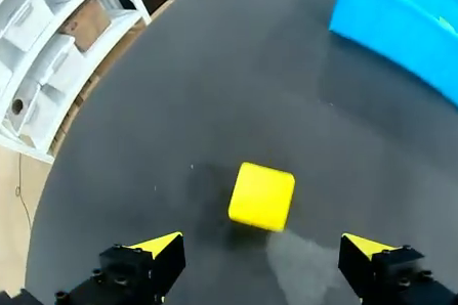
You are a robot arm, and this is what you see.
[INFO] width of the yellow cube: 0.031 m.
